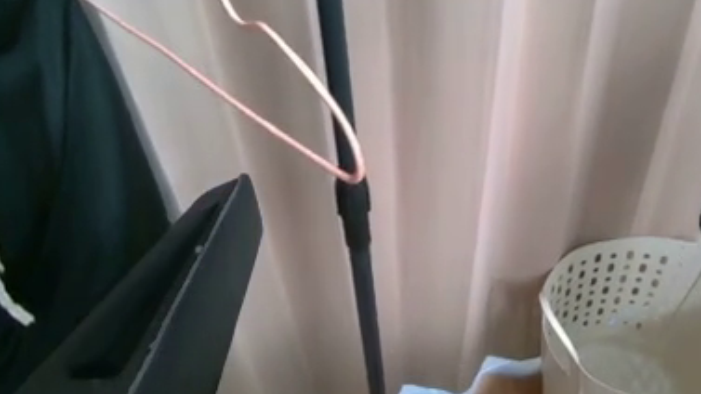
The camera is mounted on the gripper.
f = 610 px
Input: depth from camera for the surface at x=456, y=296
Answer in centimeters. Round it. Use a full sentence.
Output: The surface at x=456, y=296 appears at a camera distance of 108 cm.
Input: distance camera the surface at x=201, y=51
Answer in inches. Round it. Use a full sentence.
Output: The surface at x=201, y=51 sits 28 in from the camera.
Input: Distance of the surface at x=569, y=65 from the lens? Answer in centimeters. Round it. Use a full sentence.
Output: Relative to the camera, the surface at x=569, y=65 sits at a depth of 85 cm.
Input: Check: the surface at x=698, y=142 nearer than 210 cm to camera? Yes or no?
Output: Yes
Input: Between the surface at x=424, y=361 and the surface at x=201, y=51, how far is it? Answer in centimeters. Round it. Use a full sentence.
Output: The real-world distance between the surface at x=201, y=51 and the surface at x=424, y=361 is approximately 79 cm.
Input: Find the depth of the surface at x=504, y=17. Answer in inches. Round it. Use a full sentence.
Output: Relative to the camera, the surface at x=504, y=17 sits at a depth of 30 in.
